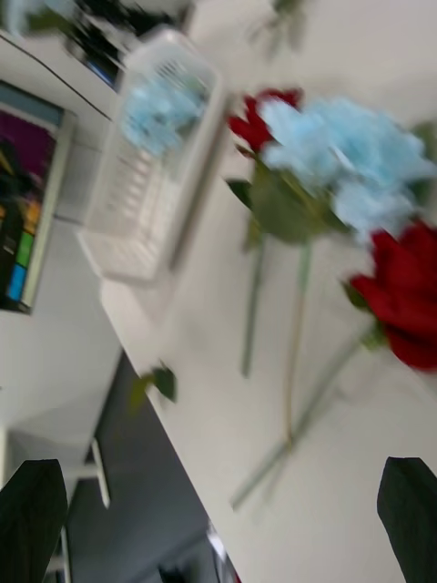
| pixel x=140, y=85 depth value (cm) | 69 |
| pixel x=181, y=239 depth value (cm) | 61 |
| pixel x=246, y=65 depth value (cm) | 53 |
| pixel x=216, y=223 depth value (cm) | 52 |
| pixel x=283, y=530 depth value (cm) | 32 |
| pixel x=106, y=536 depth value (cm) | 246 |
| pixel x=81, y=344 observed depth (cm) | 262 |
